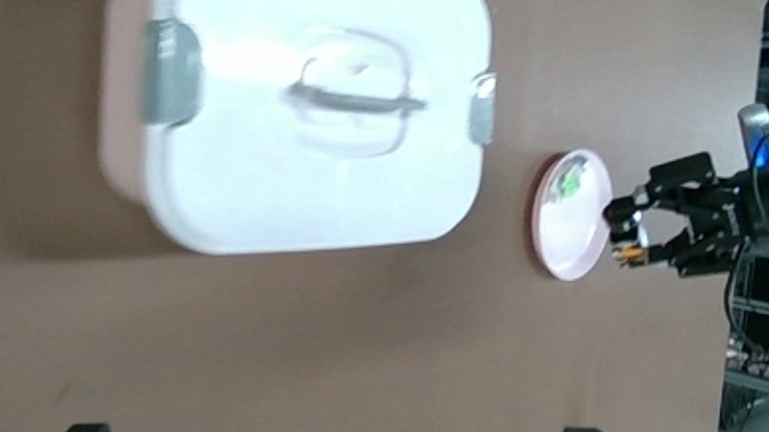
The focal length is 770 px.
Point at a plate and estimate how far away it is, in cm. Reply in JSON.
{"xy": [571, 197], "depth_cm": 105.4}
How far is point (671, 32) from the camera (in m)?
1.247
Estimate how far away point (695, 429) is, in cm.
146.1
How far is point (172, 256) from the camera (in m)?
0.660
